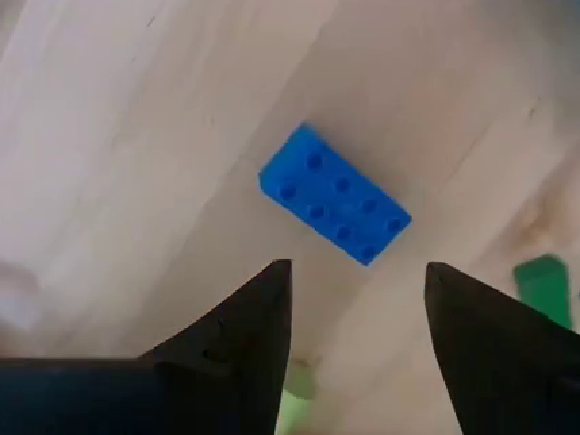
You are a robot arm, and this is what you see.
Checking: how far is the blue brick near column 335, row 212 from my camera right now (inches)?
around 7.2 in
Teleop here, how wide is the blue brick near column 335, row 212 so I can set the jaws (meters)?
around 0.030 m
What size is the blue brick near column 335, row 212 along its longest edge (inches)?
around 2.5 in
